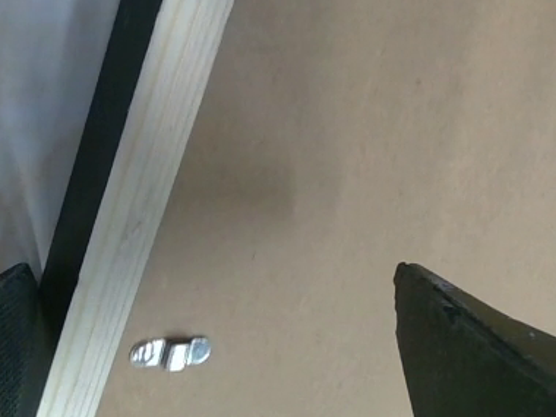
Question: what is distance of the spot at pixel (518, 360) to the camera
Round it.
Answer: 9cm

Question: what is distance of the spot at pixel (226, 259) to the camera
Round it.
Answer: 18cm

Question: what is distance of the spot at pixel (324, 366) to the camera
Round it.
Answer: 22cm

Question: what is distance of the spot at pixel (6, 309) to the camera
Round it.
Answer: 12cm

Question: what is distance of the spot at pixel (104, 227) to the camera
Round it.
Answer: 14cm

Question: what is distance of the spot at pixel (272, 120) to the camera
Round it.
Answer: 16cm

